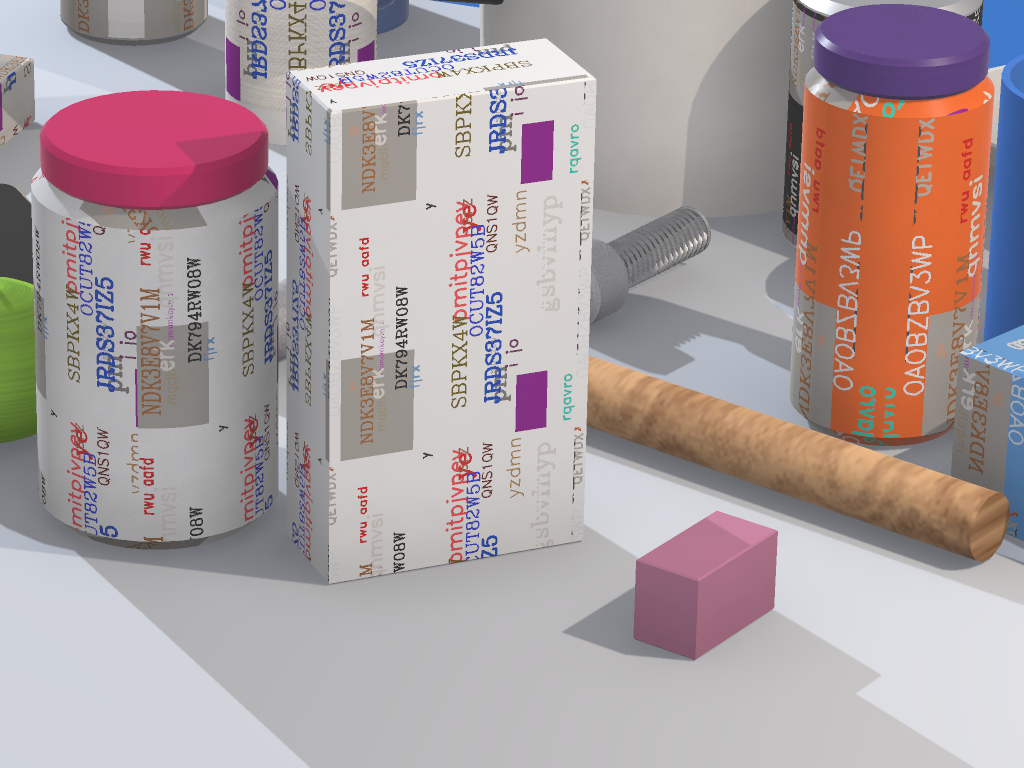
Q: checking depth order, pixel x=27, y=239 or the jar at pixel x=156, y=319 nearer the camera?
A: jar at pixel x=156, y=319
Q: I need the actual distance from the box at pixel x=437, y=306 to the jar at pixel x=156, y=319, not the on-screen one. I need it in m. Just the number.
A: 0.09
Q: From the camera, how far is the box at pixel x=437, y=306, in m? Just the number.
A: 1.51
Q: what depth is the block at pixel x=705, y=584 at
I need it in m. Just the number.
A: 1.48
